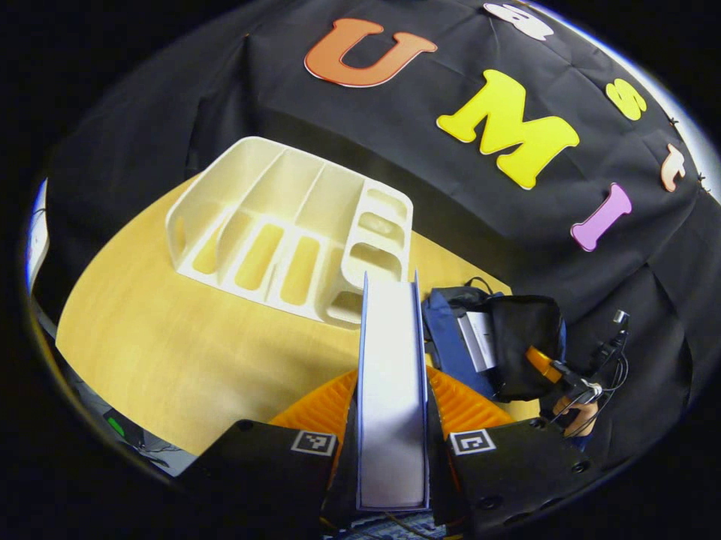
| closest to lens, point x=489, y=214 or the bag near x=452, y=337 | The bag near x=452, y=337 |
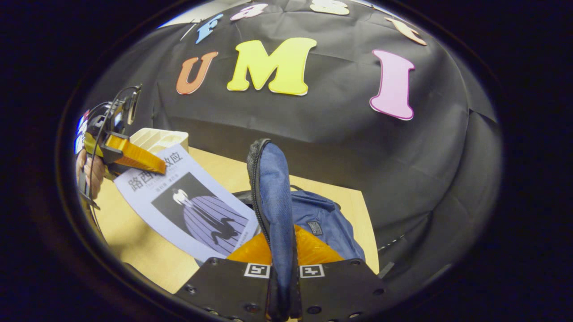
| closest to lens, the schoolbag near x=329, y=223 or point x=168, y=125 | The schoolbag near x=329, y=223 |
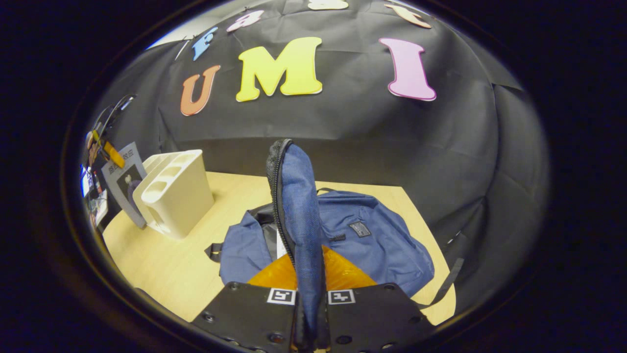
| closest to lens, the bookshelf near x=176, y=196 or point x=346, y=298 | Point x=346, y=298 |
